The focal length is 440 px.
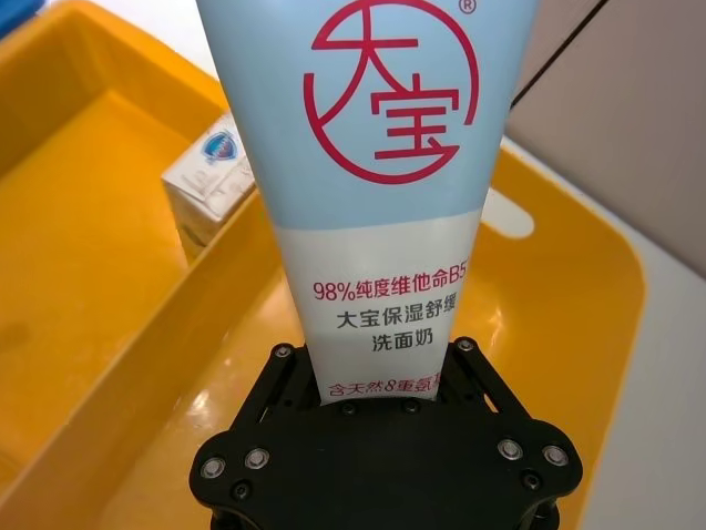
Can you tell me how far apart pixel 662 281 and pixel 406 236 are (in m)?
0.376

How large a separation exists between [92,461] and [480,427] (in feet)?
0.594

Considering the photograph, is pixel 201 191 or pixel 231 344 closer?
pixel 201 191

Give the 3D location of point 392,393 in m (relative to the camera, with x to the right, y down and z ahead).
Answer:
(0.012, 0.037, 0.127)

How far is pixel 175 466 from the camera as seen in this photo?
25.6cm

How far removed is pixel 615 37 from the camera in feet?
0.962

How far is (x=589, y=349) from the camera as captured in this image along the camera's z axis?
24.8cm

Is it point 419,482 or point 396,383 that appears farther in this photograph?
point 396,383

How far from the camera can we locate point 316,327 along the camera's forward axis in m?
0.116

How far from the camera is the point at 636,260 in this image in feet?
0.767

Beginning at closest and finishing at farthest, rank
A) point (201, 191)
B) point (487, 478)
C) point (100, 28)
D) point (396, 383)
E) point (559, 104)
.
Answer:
point (487, 478)
point (396, 383)
point (201, 191)
point (100, 28)
point (559, 104)

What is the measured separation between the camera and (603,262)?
0.830 ft

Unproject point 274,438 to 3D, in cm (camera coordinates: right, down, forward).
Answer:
(-2.0, 4.5, 11.2)

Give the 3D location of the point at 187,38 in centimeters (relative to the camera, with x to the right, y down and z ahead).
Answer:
(-13.2, -18.1, 34.5)

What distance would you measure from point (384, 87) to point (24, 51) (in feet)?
0.873

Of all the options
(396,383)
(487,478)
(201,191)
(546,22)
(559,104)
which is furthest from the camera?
(559,104)

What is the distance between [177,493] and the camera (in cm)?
25.4

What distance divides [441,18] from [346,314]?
70 mm

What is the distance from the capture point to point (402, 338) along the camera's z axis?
11.7cm

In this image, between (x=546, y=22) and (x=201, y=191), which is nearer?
(x=201, y=191)

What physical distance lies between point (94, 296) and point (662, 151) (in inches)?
16.80

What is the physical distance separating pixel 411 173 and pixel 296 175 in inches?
0.99

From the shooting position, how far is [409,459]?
10.8cm
